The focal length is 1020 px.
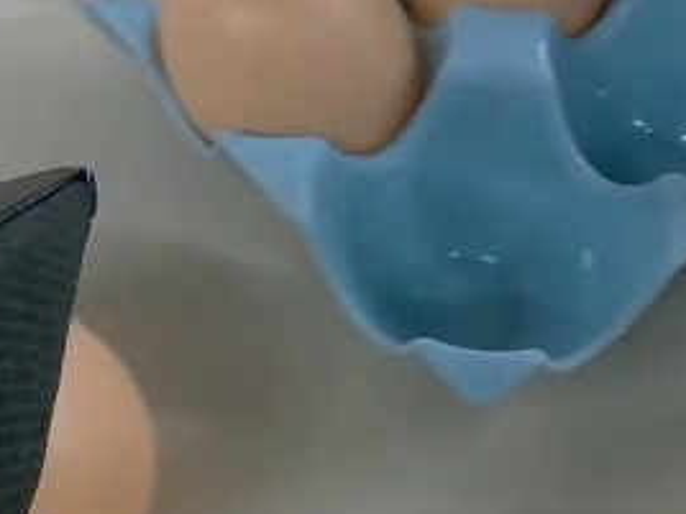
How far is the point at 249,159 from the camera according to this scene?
5.73 inches

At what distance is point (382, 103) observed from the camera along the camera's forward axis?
0.154 meters

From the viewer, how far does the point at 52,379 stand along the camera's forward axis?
3.62 inches

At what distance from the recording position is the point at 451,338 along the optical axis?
0.487 ft

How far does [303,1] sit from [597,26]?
55 mm

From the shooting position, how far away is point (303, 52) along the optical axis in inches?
5.85

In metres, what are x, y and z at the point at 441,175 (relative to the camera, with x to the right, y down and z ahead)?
(0.015, -0.013, 0.155)

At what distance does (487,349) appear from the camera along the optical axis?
14.7 cm

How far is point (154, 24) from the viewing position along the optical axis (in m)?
0.163

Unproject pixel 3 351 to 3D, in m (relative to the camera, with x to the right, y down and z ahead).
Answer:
(-0.026, 0.007, 0.079)

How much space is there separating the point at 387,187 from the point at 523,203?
21 mm

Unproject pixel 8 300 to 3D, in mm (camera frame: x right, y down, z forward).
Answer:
(-26, 3, 81)

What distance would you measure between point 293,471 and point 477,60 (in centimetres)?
6.6

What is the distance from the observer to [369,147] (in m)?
0.156

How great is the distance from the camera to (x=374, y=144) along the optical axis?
156 millimetres
